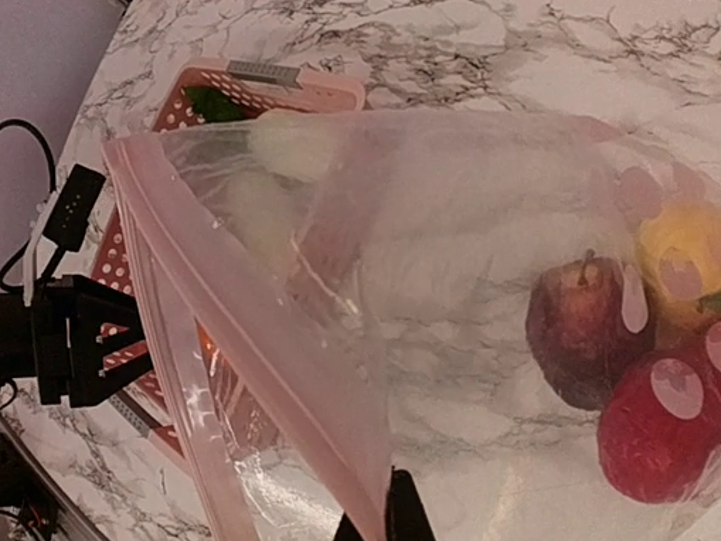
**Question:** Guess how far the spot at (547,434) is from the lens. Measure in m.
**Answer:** Approximately 0.292m

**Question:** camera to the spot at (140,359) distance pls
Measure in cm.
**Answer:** Approximately 28.6cm

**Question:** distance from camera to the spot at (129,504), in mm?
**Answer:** Approximately 439mm

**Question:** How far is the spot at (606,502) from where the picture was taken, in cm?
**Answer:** Approximately 26.5cm

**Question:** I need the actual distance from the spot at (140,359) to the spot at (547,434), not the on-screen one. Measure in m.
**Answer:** Approximately 0.265m

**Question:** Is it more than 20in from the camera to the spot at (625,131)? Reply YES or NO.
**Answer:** NO

